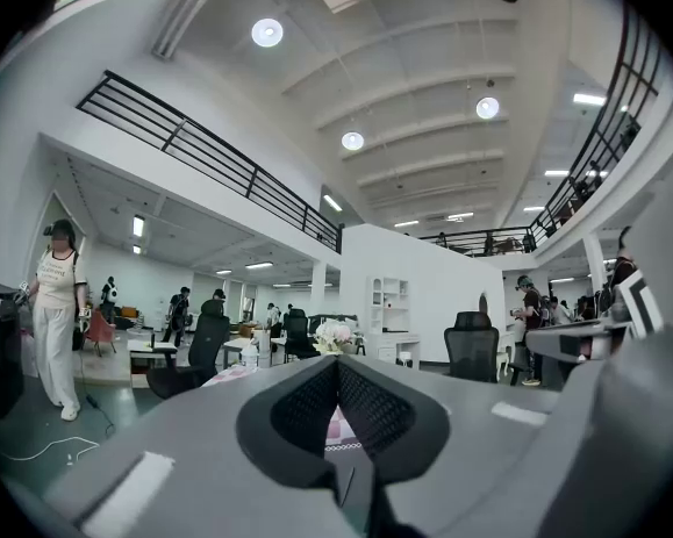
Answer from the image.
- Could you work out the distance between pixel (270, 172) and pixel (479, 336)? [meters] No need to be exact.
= 4.3
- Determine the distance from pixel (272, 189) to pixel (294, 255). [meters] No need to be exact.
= 1.6
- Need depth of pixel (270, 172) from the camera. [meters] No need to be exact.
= 3.3
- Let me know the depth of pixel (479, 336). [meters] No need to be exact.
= 1.2
